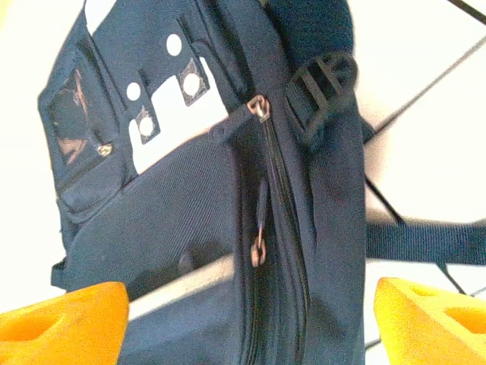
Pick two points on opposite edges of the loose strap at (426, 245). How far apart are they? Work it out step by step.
Actual size ≈ 2.1 cm
Edges: (426, 261), (427, 225)
Size in the image = √((427 − 426)² + (261 − 225)²) = 36 px
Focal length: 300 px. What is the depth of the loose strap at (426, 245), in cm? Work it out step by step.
Distance from the camera = focal length × actual size ÷ size in the image = 300 × 2.1 ÷ 36 = 17.5 cm
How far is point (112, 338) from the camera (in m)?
0.085
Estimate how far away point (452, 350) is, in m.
0.059
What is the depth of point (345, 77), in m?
0.156
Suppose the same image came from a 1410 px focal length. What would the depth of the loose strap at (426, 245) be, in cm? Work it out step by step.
Distance from the camera = focal length × actual size ÷ size in the image = 1410 × 2.1 ÷ 36 = 82.2 cm
